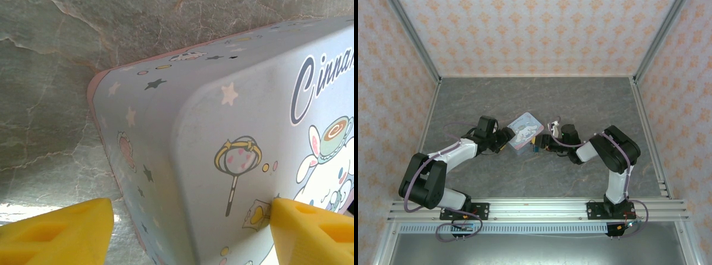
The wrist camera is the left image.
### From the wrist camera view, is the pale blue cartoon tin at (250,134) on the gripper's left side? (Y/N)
N.

